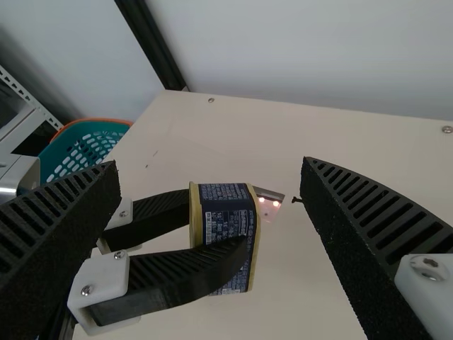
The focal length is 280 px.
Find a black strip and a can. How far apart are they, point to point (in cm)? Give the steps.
Black strip: at (136, 12), depth ~ 58.8 cm
Can: at (224, 208), depth ~ 19.6 cm
Difference in the image plane ~ 41.0 cm
Depth difference = 58.8 - 19.6 = 39.2 cm
Distance = sqrt(difference in the image plane**2 + depth difference**2) = sqrt(41.0**2 + 39.2**2) = 56.7 cm
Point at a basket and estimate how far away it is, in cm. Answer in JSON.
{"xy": [85, 141], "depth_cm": 87.9}
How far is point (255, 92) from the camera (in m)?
0.637
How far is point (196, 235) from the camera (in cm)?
19.8
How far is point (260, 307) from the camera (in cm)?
35.7
